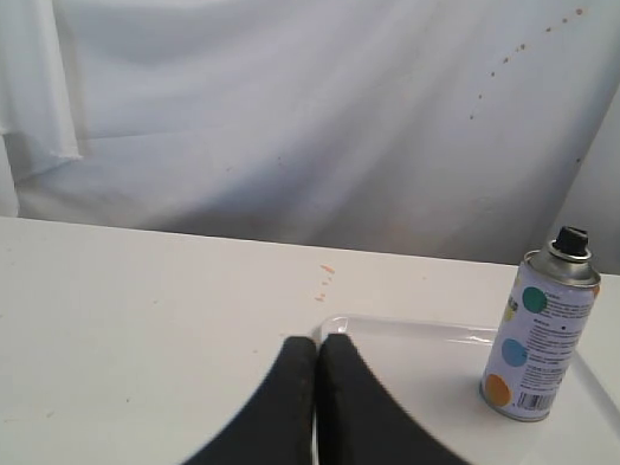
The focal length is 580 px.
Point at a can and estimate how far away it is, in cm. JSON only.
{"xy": [556, 288], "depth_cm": 45.9}
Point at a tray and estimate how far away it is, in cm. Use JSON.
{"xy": [585, 449], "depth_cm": 48.6}
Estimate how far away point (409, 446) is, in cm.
7.6
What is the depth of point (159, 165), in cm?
88.8
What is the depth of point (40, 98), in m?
0.808
